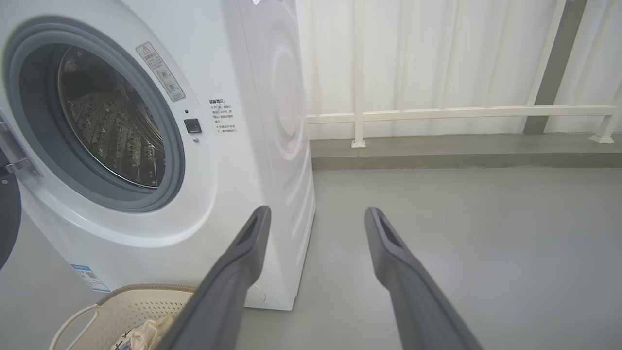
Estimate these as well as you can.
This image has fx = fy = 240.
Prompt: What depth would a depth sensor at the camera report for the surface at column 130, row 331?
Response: Maybe 49.0cm.

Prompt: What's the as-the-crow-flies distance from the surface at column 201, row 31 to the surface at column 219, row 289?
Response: Around 32.3cm, point to point.

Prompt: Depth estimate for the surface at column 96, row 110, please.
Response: Somewhere near 60.4cm.

